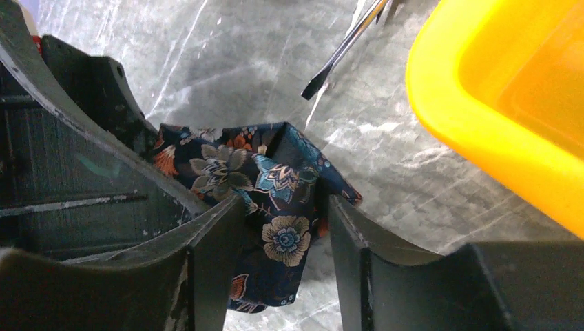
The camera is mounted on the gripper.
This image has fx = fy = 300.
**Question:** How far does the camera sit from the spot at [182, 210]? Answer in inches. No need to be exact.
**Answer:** 5in

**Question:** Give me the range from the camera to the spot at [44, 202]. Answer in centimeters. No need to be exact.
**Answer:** 11cm

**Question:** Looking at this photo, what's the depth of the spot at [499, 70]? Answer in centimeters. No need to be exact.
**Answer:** 10cm

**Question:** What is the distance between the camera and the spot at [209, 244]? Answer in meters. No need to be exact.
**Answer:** 0.09m

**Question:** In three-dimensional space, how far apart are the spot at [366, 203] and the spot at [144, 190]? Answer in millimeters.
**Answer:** 100mm

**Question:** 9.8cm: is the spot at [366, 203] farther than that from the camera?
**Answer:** Yes

